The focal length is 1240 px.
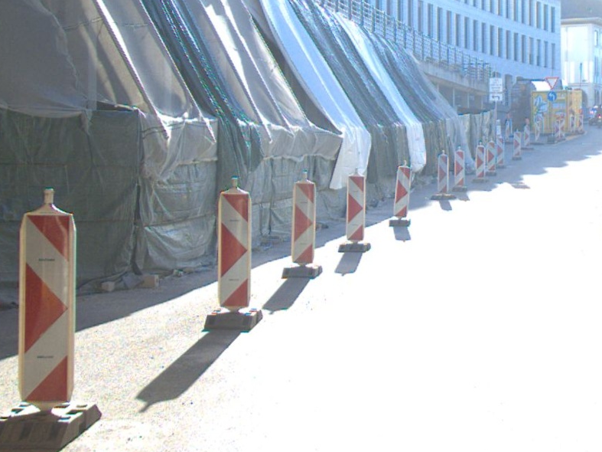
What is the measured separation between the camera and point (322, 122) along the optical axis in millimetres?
27773

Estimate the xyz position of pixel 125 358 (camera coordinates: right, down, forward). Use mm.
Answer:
(-1339, 970, 9847)

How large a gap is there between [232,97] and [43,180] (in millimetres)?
6771

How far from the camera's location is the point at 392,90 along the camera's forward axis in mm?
39788

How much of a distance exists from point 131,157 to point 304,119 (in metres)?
10.1

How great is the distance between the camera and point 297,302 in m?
13.5

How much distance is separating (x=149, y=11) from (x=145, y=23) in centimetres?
60

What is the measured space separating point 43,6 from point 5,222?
2919 millimetres

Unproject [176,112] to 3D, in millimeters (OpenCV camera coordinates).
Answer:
(-1641, -1450, 16712)

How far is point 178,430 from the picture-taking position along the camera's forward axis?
725cm

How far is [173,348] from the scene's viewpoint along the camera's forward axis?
10.4 metres

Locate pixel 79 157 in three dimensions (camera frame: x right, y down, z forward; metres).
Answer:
(-2.46, -0.74, 14.30)

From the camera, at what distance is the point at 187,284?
15.4m

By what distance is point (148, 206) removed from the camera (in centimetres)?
1535

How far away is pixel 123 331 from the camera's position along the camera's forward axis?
11357 mm

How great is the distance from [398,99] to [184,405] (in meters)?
32.4

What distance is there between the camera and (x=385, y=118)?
34.1m

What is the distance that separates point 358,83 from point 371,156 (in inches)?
147
